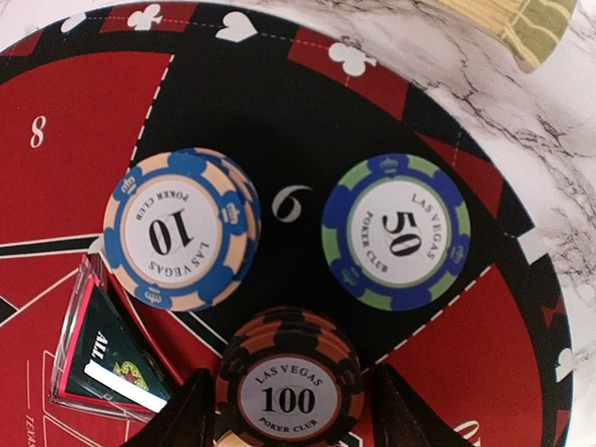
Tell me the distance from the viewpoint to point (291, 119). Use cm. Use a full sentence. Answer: Point (291, 119) sits 9.9 cm from the camera.
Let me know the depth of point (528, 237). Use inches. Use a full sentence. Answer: The camera sees point (528, 237) at a depth of 3.7 in.
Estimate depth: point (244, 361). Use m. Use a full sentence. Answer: The estimated depth of point (244, 361) from the camera is 0.077 m.
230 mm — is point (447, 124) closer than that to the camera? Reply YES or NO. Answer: YES.
